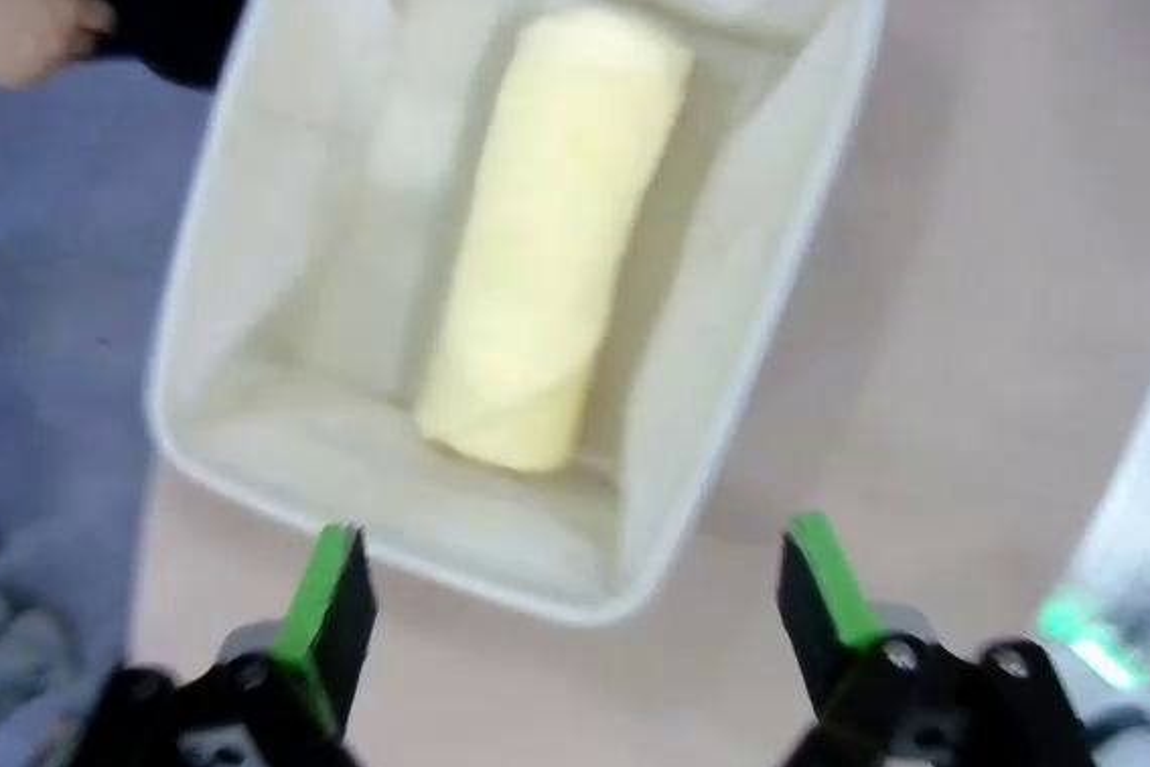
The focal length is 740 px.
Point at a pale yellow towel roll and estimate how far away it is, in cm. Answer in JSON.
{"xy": [591, 96], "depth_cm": 30.4}
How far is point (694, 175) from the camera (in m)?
0.368
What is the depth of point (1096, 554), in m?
0.550
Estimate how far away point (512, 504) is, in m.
0.324
